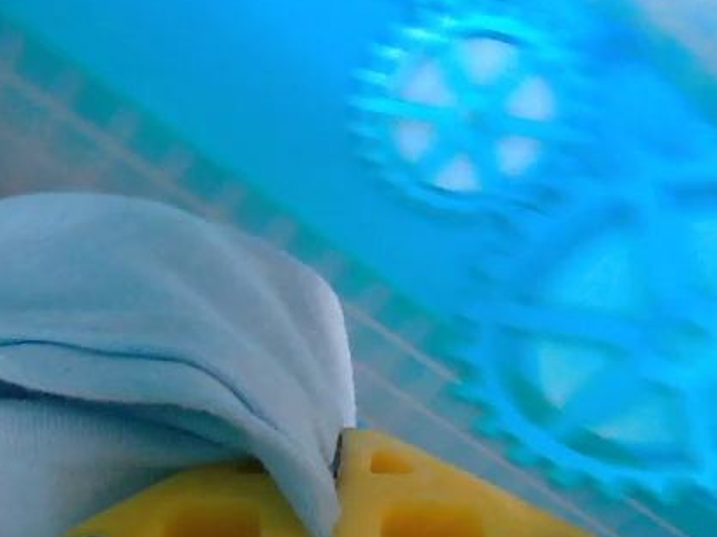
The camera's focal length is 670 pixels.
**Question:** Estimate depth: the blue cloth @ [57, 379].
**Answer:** 0.072 metres.

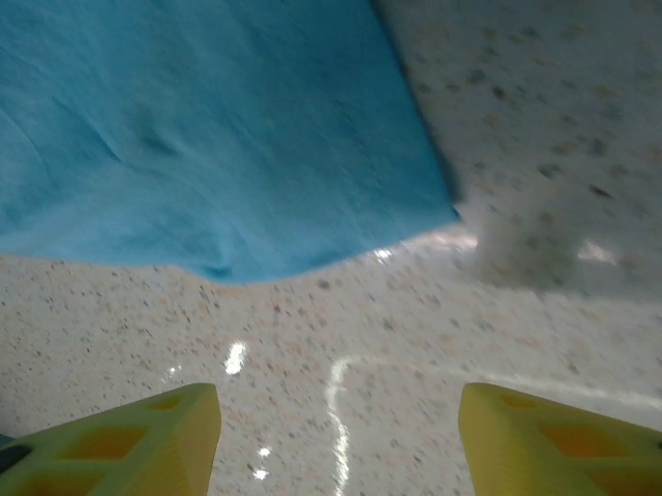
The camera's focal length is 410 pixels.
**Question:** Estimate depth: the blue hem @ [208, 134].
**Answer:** 0.109 metres.

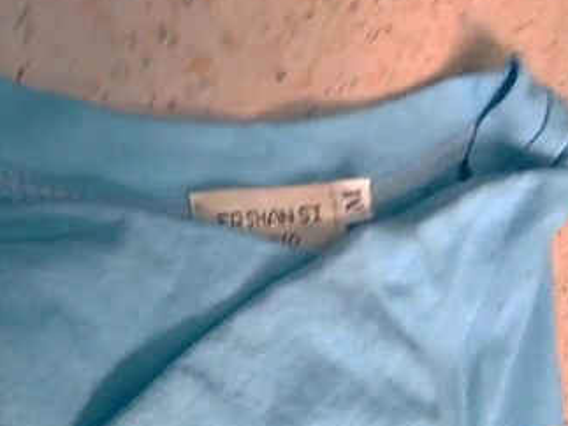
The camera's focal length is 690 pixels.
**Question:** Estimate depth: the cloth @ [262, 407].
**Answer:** 0.149 metres.

